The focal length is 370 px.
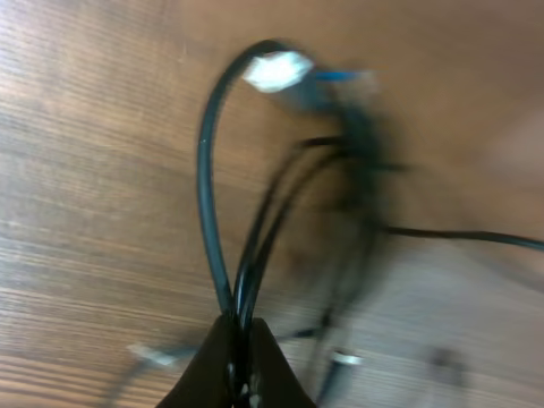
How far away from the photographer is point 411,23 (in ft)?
0.625

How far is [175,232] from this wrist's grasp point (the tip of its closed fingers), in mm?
102

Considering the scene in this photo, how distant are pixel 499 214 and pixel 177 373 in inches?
8.80

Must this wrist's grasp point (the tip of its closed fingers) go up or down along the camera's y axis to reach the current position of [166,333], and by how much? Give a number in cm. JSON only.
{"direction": "down", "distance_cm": 3.9}

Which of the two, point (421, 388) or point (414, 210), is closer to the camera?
point (414, 210)

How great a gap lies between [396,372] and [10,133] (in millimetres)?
272

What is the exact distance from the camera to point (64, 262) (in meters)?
0.174

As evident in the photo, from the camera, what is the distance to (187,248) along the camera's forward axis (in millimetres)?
190

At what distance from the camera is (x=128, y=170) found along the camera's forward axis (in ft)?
0.559

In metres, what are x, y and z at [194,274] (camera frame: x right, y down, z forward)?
(-0.042, 0.038, 0.196)

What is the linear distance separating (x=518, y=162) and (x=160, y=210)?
8.55 inches

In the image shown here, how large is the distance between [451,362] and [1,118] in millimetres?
315

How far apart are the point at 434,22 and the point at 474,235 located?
0.132m

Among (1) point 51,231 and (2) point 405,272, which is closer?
(1) point 51,231

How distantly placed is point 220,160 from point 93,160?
60 mm

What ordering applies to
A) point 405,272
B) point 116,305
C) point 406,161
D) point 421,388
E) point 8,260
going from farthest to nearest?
point 421,388 → point 405,272 → point 406,161 → point 116,305 → point 8,260

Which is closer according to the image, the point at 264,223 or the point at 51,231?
the point at 51,231

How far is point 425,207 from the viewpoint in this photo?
8.93 inches

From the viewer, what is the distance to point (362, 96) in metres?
0.194

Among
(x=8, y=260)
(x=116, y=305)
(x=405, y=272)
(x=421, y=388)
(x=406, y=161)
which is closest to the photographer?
(x=8, y=260)

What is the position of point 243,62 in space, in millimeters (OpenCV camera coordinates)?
(-14, -66, 172)

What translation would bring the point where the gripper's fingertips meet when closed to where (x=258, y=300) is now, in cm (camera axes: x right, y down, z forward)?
(0.0, 2.2, 11.8)

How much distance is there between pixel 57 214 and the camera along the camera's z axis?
166mm

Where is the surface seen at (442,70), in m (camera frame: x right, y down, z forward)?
(0.091, -0.072, 0.203)

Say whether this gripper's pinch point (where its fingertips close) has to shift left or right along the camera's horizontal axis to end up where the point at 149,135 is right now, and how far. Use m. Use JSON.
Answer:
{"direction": "left", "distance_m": 0.050}

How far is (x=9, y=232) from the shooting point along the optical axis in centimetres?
16.2

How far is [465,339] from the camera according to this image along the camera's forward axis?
0.889 feet
